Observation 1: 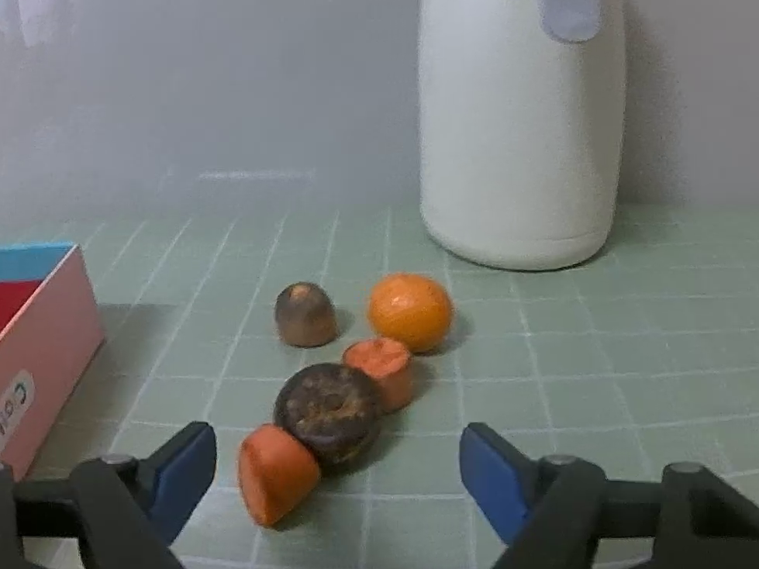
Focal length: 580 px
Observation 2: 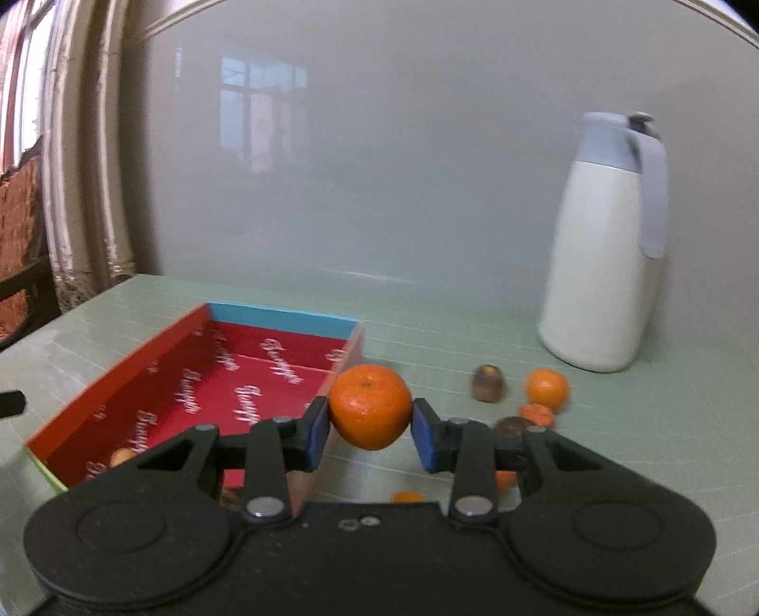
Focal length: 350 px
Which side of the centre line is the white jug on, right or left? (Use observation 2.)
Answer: right
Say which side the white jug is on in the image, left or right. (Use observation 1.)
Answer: right
